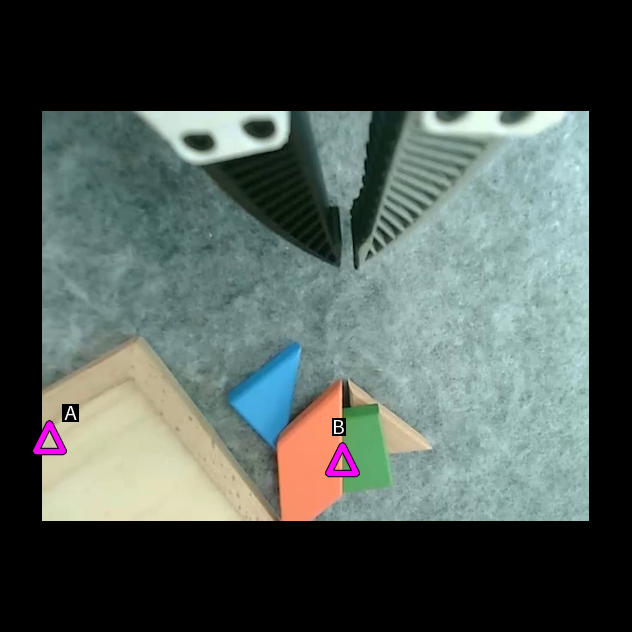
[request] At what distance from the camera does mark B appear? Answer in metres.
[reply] 0.149 m.
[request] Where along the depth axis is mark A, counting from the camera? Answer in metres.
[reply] 0.132 m.
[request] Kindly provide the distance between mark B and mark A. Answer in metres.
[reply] 0.103 m.
